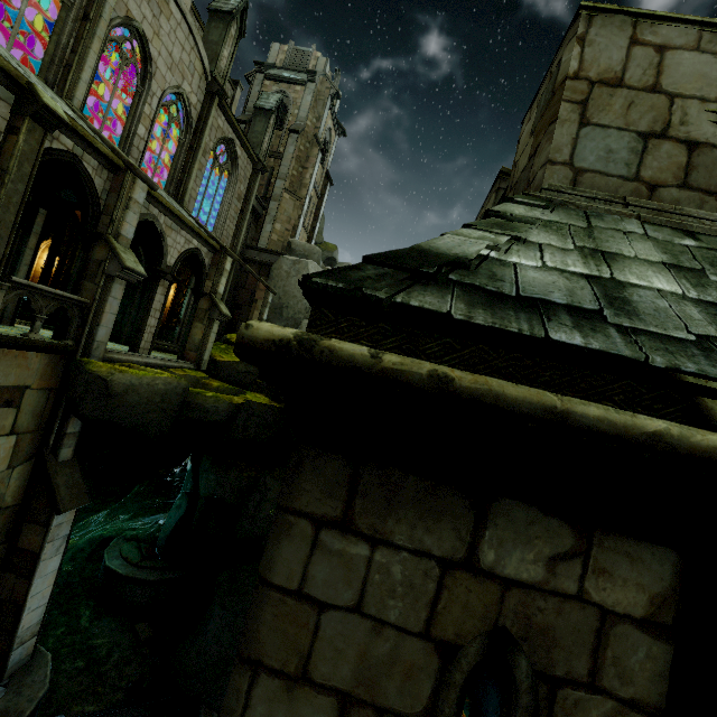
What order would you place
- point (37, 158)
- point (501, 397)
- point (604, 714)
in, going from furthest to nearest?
point (37, 158)
point (604, 714)
point (501, 397)

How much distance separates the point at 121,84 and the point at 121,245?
1390cm

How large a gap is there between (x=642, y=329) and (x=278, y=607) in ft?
6.77

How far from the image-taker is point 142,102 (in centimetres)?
1406

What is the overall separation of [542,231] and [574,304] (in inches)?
33.3

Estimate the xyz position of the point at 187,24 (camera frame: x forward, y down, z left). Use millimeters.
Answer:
(15211, -14189, 7249)

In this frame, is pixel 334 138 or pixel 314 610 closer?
pixel 314 610

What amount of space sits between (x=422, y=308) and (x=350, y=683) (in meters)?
1.60

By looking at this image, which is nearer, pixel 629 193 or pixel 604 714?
pixel 604 714

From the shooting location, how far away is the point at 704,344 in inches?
65.2

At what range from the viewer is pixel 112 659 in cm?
1266

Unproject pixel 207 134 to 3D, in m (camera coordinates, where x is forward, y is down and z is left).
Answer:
(17.52, -10.92, 7.36)

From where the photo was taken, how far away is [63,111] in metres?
8.48

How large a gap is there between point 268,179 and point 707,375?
29816 mm

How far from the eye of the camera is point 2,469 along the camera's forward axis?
9.02 metres

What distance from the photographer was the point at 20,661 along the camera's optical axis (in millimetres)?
9727

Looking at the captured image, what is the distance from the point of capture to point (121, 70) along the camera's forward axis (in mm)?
13055

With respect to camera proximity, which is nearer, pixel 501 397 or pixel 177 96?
pixel 501 397

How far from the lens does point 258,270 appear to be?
25438 mm

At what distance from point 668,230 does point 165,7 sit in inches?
778

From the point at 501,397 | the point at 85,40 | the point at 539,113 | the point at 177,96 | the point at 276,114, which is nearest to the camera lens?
the point at 501,397

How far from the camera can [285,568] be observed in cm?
154

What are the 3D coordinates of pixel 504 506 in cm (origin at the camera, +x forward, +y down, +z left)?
(149, 62, -61)
